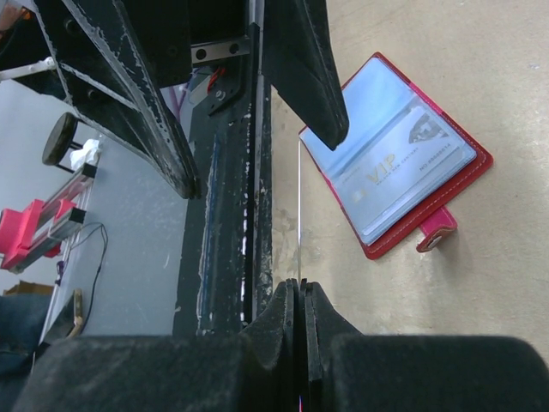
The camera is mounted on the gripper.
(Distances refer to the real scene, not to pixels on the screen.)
Question: What's the spatial distance between the spot at x=343, y=315 and the spot at x=524, y=232? Answer in a sentence.
Answer: The vector from the spot at x=343, y=315 to the spot at x=524, y=232 has a length of 5.1 in.

Question: For this image, determine the depth of the spot at x=343, y=315. Answer in a sentence.
Answer: The z-distance from the camera to the spot at x=343, y=315 is 10.4 in.

Question: Of the spot at x=473, y=151 and the spot at x=153, y=221, which is a longer way from the camera? Answer in a sentence.
Answer: In this photo, of the spot at x=473, y=151 and the spot at x=153, y=221, the more distant one is the spot at x=153, y=221.

Question: The spot at x=487, y=265 is how far from the camera? Answer in a sentence.
Answer: From the lens, the spot at x=487, y=265 is about 8.0 in away.

